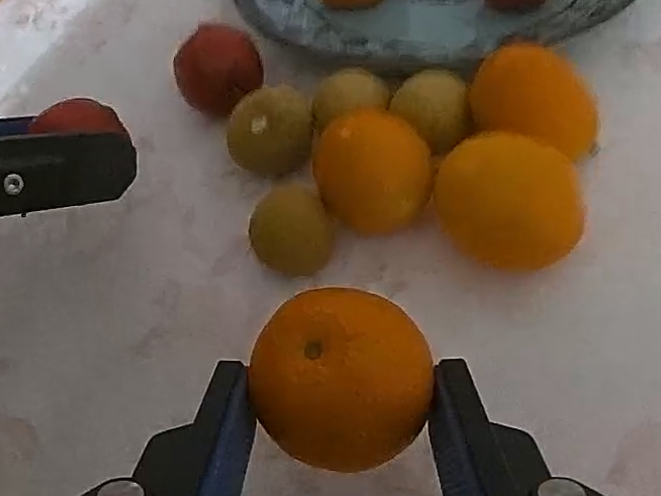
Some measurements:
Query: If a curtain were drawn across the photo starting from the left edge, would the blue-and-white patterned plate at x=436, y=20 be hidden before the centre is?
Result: no
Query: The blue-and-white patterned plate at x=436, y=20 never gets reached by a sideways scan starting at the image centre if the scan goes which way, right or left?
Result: left
